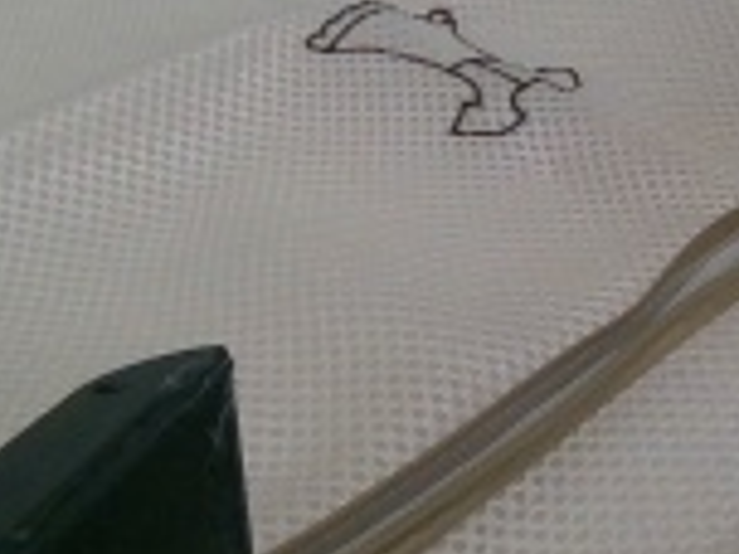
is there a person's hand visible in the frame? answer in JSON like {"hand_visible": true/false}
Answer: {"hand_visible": false}
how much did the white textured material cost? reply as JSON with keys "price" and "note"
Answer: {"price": null, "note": "can't tell the cost from a photo"}
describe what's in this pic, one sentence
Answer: A blurry close-up of a white mesh-like textured surface with a black line drawing near the top, a long brownish-grey strip running diagonally at the lower right, and a dark pointed piece, likely part of the gripper, at the lower left.
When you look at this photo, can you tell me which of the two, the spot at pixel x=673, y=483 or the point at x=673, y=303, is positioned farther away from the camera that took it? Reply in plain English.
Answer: Between the spot at pixel x=673, y=483 and the point at x=673, y=303, the one lying at greater depth is the point at x=673, y=303.
